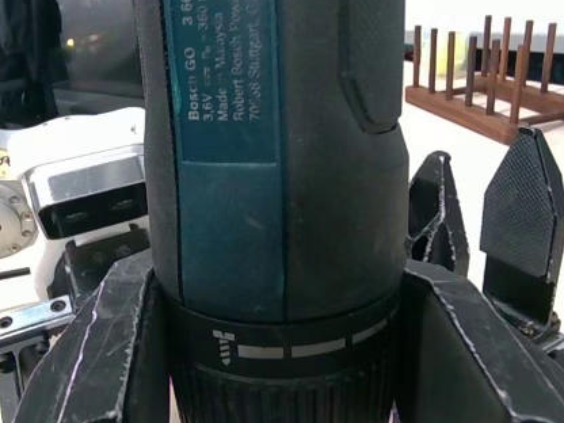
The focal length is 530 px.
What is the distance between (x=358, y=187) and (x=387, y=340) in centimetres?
2.6

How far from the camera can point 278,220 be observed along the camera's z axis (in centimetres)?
6.5

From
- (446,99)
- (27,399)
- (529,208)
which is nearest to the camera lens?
(27,399)

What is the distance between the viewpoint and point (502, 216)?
0.651ft

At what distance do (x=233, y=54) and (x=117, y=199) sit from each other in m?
0.12

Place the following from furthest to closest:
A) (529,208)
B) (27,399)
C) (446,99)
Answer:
(446,99) > (529,208) > (27,399)

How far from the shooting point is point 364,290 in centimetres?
7.1

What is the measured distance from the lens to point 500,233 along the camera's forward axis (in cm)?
20.0

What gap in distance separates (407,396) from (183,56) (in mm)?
63

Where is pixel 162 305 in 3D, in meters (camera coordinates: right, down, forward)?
(-0.017, 0.014, 0.076)

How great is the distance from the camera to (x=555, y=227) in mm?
179

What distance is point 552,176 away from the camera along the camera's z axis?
0.18 meters

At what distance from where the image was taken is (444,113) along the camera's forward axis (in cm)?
66.4

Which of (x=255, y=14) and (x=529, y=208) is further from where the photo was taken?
(x=529, y=208)

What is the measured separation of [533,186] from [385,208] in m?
0.13

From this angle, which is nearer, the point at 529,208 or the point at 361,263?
the point at 361,263

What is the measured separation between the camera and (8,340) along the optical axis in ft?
0.56

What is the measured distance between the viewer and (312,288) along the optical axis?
2.67 inches

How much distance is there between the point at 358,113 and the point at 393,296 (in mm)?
28

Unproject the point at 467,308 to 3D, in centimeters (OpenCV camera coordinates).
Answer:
(2.4, 1.3, 7.2)

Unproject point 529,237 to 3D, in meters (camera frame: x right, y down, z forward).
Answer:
(0.085, 0.009, 0.189)

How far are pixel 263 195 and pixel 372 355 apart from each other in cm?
3.0
